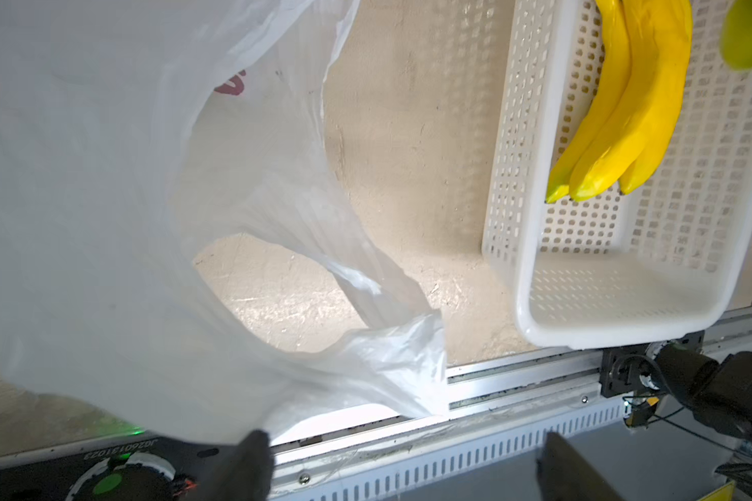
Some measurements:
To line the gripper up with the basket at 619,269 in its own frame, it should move 9 in to the right and 4 in down.
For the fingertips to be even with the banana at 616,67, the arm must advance 12 in.
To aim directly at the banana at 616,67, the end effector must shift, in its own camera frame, up.
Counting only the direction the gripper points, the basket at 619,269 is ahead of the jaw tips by 11 in.
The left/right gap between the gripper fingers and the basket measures 9 in to the right.
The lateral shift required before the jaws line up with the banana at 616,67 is 8 in to the right.
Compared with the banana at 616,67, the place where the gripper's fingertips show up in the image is lower.
